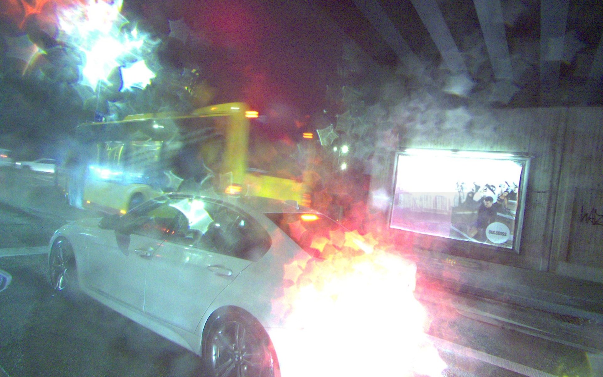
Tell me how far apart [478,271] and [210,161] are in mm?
7021

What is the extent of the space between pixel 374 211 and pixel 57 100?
175 feet

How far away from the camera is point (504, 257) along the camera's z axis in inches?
364

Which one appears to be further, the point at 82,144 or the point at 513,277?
the point at 82,144

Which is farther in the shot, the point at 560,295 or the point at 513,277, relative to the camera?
the point at 513,277

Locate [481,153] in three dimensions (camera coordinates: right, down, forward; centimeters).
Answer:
(525, -123, 911)

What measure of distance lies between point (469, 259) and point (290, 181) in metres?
6.42

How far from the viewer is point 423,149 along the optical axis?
9.85 meters

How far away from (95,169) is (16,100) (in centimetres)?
6261

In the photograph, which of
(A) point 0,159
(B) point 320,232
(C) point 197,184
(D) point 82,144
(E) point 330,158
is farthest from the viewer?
(E) point 330,158

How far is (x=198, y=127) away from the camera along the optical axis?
20.9 feet

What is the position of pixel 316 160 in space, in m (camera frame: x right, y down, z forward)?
(0.32, -0.84, 7.49)

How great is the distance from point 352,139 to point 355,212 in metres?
25.0

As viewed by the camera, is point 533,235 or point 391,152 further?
point 391,152

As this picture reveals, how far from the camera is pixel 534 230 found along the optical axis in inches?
352

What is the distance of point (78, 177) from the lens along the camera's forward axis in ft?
32.6

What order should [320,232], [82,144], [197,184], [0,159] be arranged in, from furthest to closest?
[0,159] > [82,144] > [197,184] > [320,232]

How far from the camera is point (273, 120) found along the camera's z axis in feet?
19.9

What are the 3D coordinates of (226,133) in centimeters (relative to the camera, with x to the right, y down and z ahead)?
(-144, -116, 583)

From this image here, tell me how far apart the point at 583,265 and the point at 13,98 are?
246 ft

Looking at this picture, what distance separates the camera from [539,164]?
8954 mm

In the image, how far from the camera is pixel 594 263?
8265 mm

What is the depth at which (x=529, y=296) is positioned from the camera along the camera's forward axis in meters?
6.18
